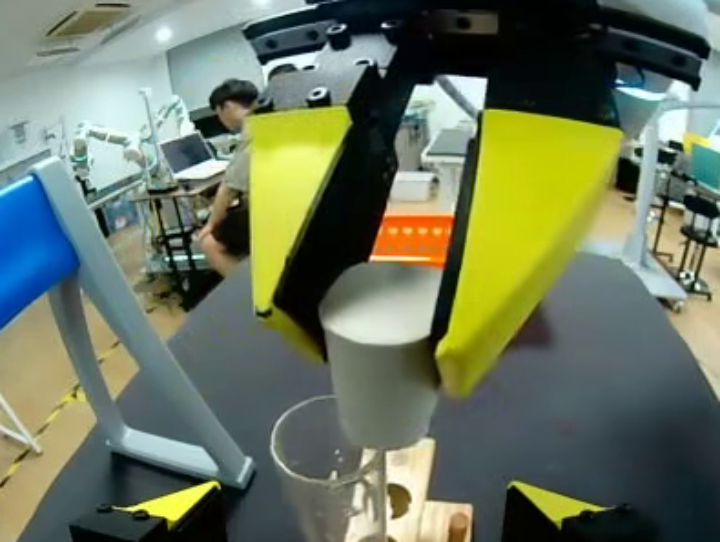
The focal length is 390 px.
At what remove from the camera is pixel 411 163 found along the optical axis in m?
3.736

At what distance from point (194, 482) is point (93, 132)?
8.674 ft

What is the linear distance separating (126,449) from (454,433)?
308mm

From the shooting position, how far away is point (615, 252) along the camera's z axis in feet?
7.238

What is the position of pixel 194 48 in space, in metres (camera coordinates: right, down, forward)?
(-2.488, -3.591, 4.901)

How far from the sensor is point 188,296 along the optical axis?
7.229ft

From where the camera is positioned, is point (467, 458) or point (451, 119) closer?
point (467, 458)

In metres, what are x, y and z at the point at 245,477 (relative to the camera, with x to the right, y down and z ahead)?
(-0.093, 0.159, 0.264)

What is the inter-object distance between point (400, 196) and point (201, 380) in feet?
10.951

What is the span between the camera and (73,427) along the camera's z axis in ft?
4.348

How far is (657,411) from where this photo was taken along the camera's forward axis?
0.284 meters

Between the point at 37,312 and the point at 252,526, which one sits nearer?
the point at 252,526

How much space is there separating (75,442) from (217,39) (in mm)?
5622

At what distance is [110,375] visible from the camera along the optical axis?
1.657 m

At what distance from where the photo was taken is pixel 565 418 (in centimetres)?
29.8

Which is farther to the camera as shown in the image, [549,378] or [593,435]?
[549,378]

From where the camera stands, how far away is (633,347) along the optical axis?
1.236 feet
